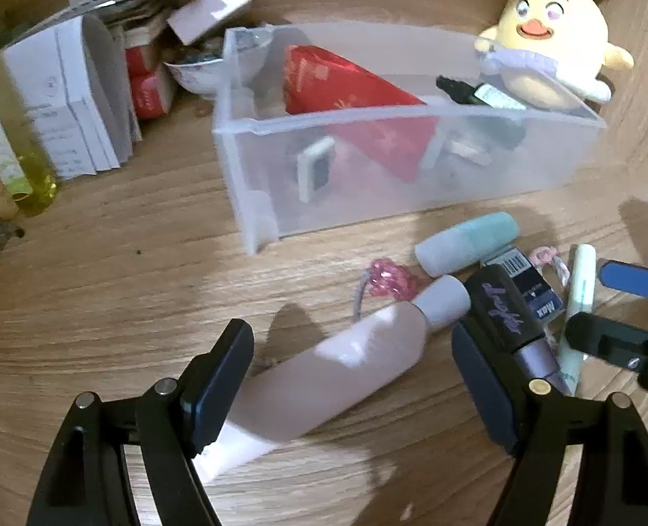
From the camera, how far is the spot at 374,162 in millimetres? 138
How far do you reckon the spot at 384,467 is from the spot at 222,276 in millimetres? 121
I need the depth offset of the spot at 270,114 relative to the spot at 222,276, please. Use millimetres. 84
